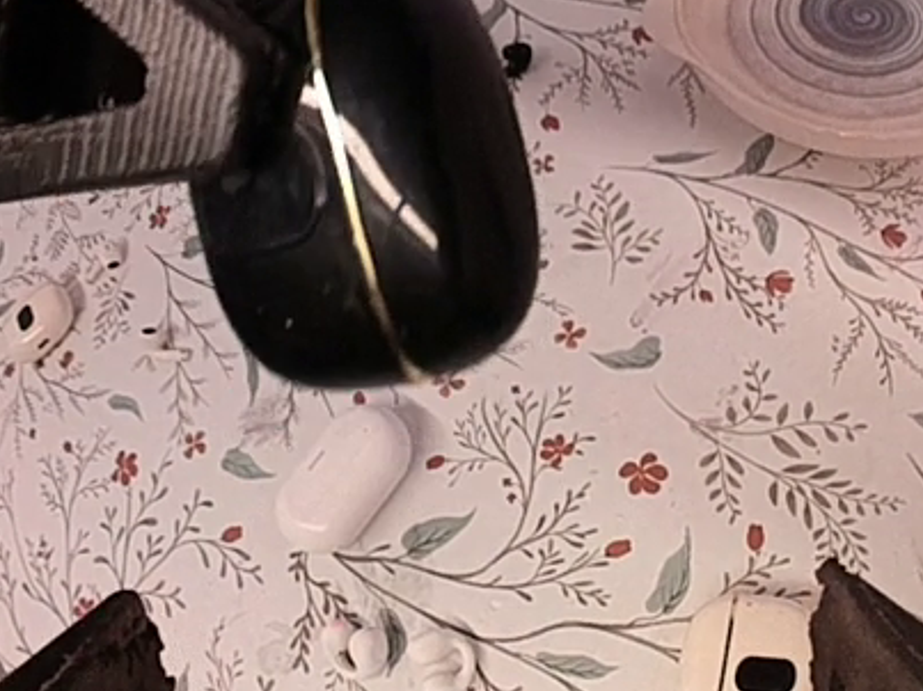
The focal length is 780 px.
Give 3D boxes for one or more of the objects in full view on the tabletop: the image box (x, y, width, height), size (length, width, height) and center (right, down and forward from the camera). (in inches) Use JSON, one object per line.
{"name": "white soap bar", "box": [275, 407, 137, 144], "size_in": [2.6, 1.2, 1.0], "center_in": [-1.7, 2.3, 12.2]}

